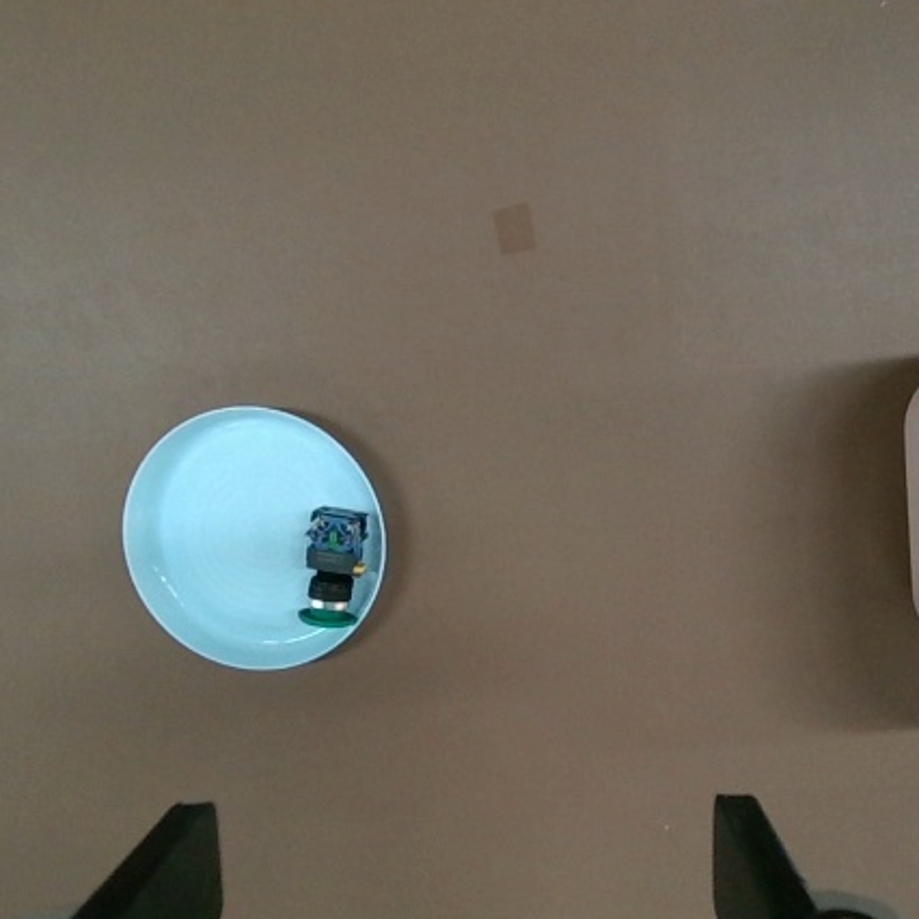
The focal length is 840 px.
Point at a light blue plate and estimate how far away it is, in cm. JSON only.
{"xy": [223, 499], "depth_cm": 58.7}
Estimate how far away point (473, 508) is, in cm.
57.8
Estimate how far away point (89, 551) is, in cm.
60.1
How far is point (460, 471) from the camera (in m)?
0.574
